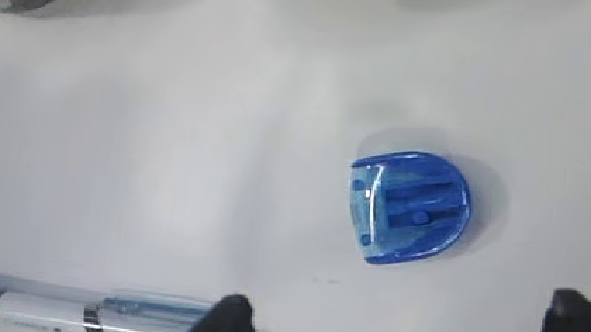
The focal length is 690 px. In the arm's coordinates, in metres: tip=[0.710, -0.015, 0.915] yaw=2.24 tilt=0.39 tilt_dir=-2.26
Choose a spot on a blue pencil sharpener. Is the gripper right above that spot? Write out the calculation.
Blue pencil sharpener: pixel (411, 200)
Where the gripper would land: (415, 229)
Gap right in the picture ~ -0.001 m
Gap up in the picture ~ 0.010 m
Picture right, in the arm's axes = (cos(yaw), sin(yaw)) = (cos(2.24), sin(2.24)) = (-0.620, 0.784)
Picture up, in the arm's axes = (-sin(yaw), cos(yaw)) = (-0.784, -0.620)
Move = gap right * picture right + gap up * picture up = -0.001 * (-0.620, 0.784) + 0.010 * (-0.784, -0.620) = (-0.007, -0.007) m
New position = tip + move = (0.710, -0.015) + (-0.007, -0.007) = (0.703, -0.022) m
Length of the move = sqrt((-0.007)**2 + (-0.007)**2) = 0.010 m
Lined up (within 0.02 m)? 0.010 < 0.02, so yes
